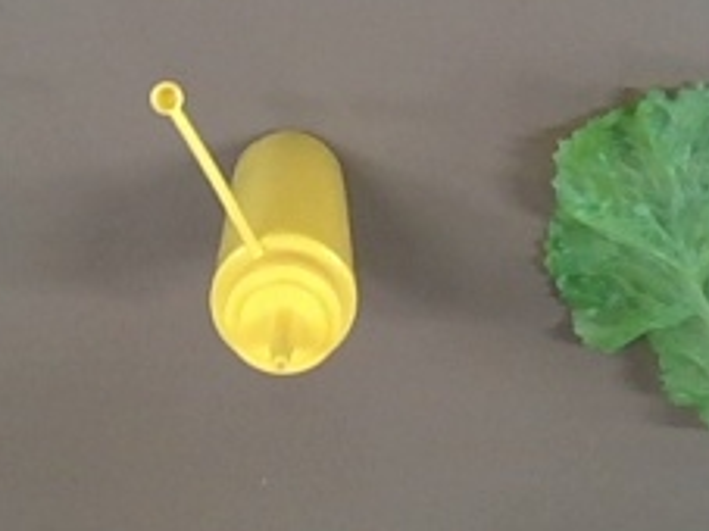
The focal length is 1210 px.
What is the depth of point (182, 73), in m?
0.52
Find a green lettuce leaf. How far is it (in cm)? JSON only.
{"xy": [685, 210], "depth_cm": 50.5}
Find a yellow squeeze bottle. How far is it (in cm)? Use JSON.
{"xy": [282, 288], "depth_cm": 38.1}
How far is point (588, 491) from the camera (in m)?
0.56
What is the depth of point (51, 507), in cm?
57.3
